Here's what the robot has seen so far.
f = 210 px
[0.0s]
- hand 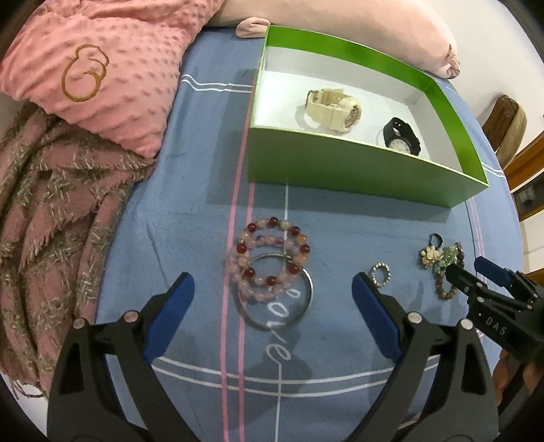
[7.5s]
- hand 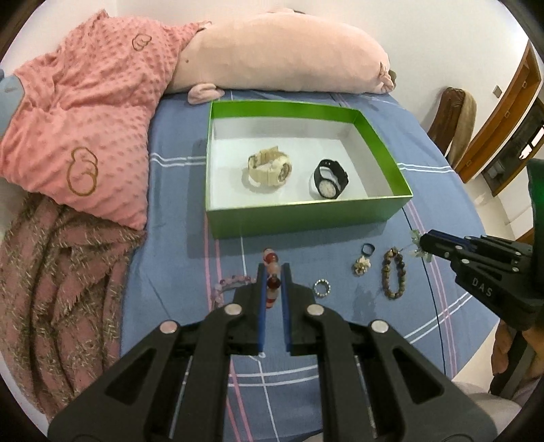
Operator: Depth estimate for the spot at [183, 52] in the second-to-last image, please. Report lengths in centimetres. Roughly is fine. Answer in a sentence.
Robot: The spot at [183, 52] in the second-to-last image sits about 23cm away.
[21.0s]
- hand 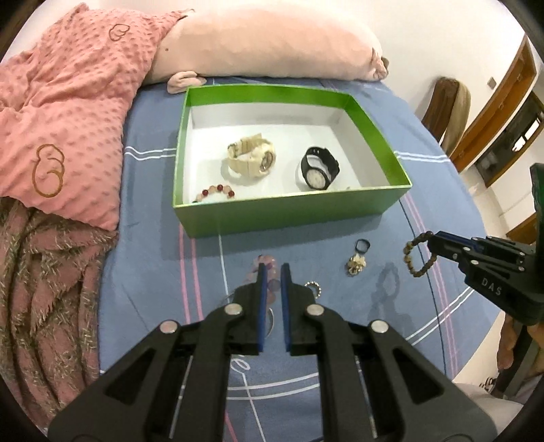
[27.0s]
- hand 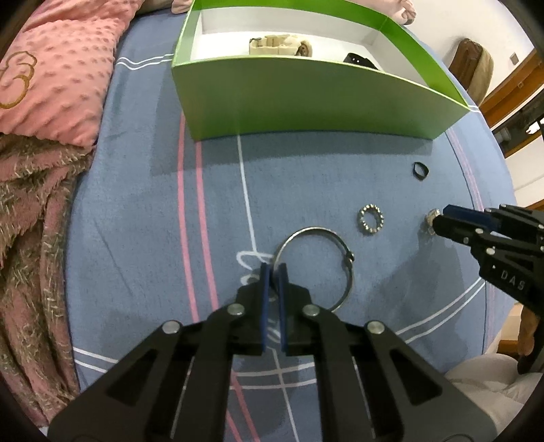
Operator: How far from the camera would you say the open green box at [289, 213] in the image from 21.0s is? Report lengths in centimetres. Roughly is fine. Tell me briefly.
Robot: Approximately 22cm.
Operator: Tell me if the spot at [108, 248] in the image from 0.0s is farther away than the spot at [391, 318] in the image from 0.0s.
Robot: Yep.
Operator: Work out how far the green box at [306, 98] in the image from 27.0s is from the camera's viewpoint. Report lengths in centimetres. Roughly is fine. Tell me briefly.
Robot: Roughly 12cm.
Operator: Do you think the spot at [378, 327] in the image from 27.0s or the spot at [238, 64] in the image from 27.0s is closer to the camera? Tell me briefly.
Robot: Closer: the spot at [378, 327] in the image from 27.0s
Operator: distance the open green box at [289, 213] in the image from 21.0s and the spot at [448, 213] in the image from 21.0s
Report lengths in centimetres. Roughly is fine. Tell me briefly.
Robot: ~37cm
